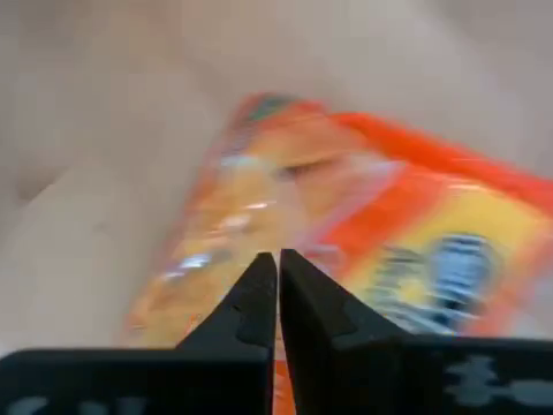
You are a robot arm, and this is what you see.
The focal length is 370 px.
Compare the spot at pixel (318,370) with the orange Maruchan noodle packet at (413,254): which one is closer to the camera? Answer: the spot at pixel (318,370)
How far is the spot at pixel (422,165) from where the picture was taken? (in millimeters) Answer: about 152 mm
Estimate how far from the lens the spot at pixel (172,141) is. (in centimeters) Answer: about 16 cm
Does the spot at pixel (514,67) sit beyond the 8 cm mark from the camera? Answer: yes
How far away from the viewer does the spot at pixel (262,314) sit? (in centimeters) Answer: about 7 cm
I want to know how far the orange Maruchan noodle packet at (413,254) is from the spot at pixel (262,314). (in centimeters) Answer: about 10 cm
